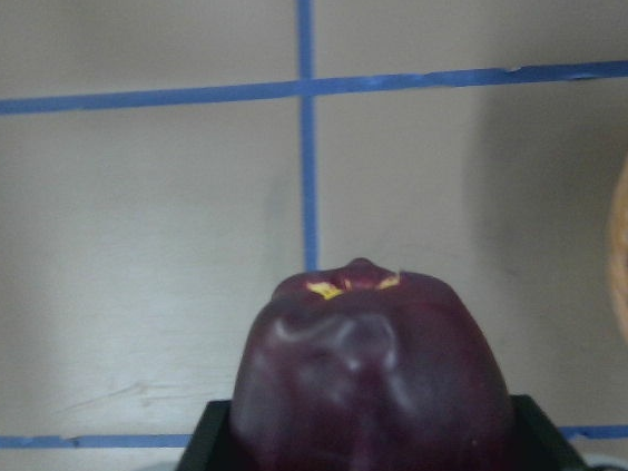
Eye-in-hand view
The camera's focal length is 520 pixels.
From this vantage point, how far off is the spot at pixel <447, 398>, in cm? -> 13.3 cm
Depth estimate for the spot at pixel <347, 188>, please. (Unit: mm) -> 331 mm
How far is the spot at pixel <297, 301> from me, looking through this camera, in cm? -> 14.6 cm
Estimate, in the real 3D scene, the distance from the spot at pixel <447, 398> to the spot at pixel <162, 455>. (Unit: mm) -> 302 mm
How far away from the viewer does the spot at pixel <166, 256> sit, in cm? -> 35.0 cm
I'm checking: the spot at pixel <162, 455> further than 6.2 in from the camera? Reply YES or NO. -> YES
